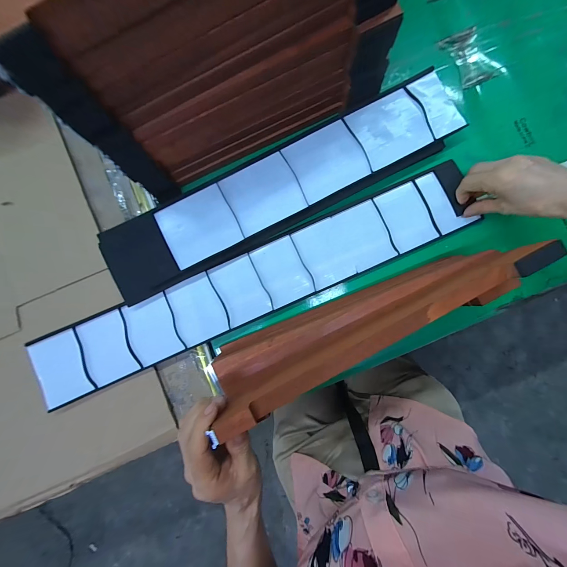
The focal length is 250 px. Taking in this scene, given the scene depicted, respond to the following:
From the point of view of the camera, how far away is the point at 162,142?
0.991ft

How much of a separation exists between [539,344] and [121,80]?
1.481 meters

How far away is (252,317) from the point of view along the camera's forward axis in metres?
0.352

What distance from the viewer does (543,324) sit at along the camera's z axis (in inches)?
40.36

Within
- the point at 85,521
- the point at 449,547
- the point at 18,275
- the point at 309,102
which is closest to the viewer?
the point at 449,547

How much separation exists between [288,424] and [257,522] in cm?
23.5

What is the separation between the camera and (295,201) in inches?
13.84

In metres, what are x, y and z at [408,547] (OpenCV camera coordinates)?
(0.081, 0.171, 0.165)

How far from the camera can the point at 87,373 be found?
34.6cm

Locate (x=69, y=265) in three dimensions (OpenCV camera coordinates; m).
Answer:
(-0.468, -0.039, 0.555)

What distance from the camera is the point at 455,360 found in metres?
1.007

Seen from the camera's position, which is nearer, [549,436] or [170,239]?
[170,239]

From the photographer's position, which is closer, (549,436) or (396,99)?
(396,99)

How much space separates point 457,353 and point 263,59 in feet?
3.780

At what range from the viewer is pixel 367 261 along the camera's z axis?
0.356 metres

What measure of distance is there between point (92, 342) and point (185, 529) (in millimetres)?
1056

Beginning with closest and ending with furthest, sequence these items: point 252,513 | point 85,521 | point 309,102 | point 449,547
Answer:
point 449,547, point 252,513, point 309,102, point 85,521

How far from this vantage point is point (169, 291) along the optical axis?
1.162ft

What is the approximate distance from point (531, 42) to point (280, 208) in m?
0.451

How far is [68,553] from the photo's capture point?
101.1 centimetres

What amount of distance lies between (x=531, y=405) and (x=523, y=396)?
4.2cm

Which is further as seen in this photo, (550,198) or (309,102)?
(309,102)

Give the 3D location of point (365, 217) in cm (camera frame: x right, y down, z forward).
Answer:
(11.5, -9.4, 35.9)
